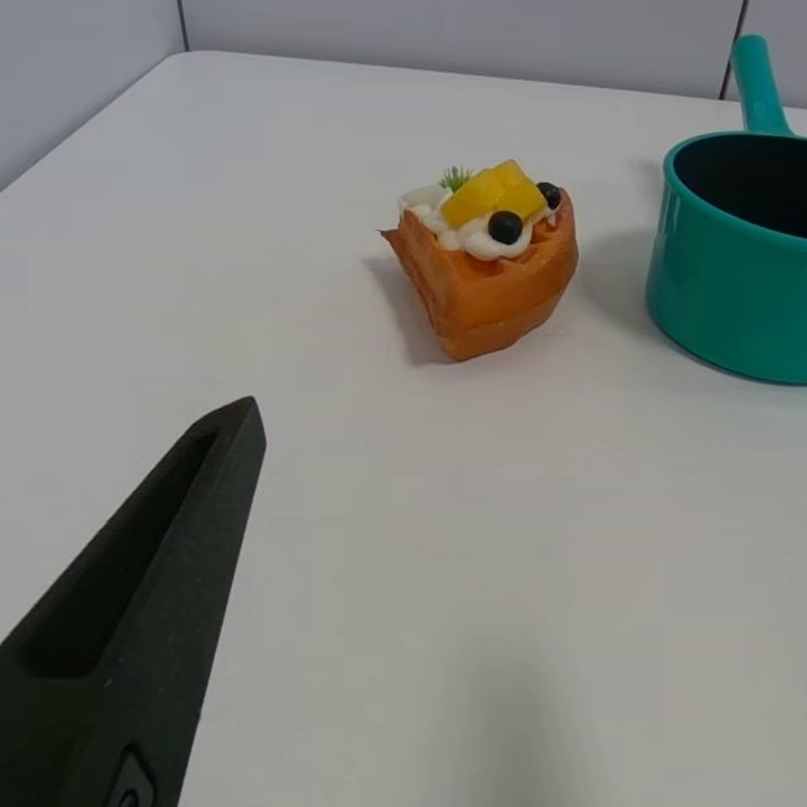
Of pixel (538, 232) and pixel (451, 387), pixel (538, 232) is higher.
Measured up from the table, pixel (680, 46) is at 1.3 in.
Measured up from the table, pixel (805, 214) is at 1.3 in.
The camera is 7.2 in above the table.
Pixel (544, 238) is 1.5 in above the table.
